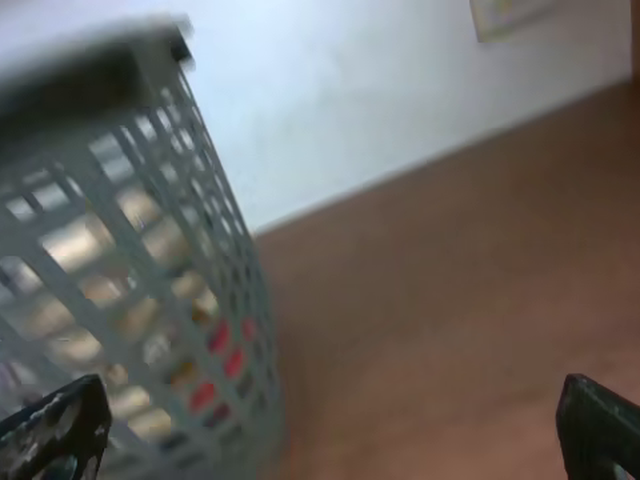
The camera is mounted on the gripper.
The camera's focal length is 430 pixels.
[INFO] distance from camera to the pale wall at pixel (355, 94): 58.4 cm
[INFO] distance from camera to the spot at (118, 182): 19.3 cm
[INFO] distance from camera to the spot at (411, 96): 59.8 cm
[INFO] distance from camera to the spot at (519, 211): 45.3 cm
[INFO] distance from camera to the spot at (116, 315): 21.1 cm
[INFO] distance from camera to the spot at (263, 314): 39.1 cm
